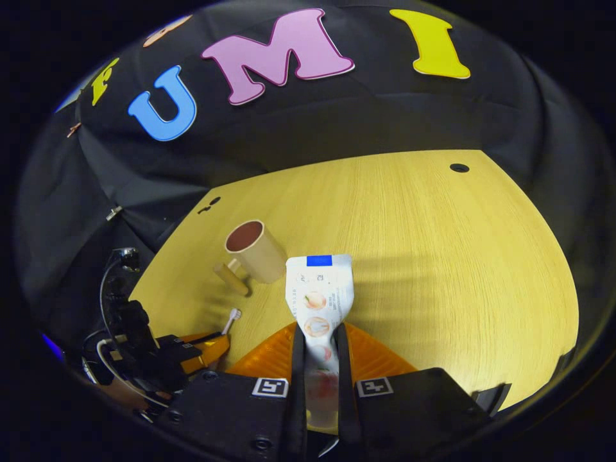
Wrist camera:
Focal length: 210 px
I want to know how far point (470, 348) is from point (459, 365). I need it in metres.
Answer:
~0.028 metres
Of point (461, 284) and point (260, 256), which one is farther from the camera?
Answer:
Point (260, 256)
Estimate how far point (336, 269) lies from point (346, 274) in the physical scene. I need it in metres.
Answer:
~0.008 metres
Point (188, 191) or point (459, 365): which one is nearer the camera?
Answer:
Point (459, 365)
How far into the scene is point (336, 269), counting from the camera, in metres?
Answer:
~0.133 metres
